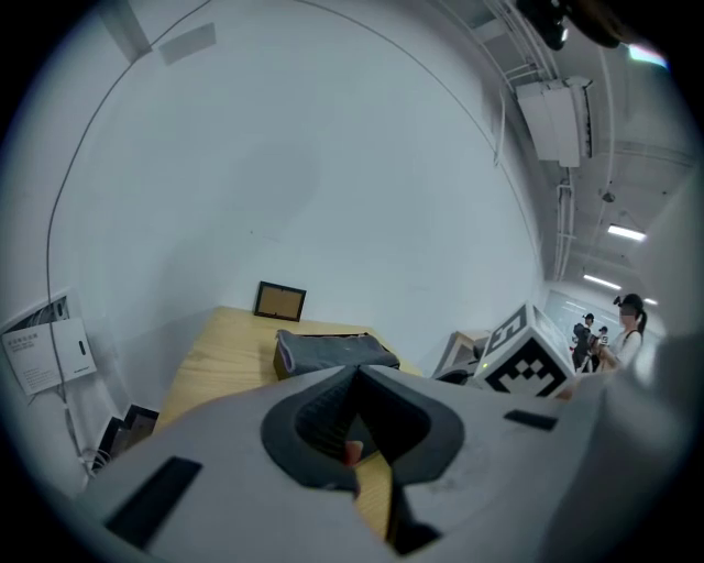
When the point at (x=447, y=354) and the point at (x=350, y=181) are compared by camera distance, the farther is the point at (x=447, y=354).
Straight-line distance, the point at (x=447, y=354) to the point at (x=296, y=218): 131 cm.
The distance from the camera to the point at (x=413, y=156) is 58 cm.
The point at (x=479, y=276) and the point at (x=262, y=168) are 140 cm apart.
The estimated depth of the point at (x=262, y=168) from the camera is 39 cm.
The z-distance from the camera to the point at (x=388, y=152) is 54 cm.
